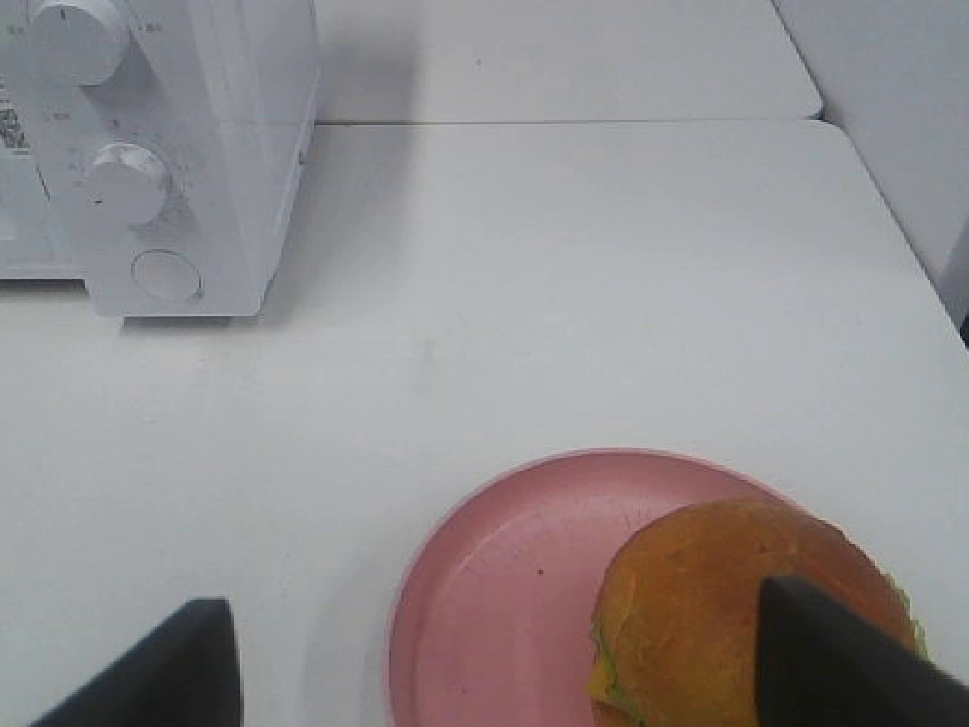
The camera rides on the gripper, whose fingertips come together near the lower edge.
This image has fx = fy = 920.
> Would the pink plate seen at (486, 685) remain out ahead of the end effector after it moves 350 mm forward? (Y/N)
N
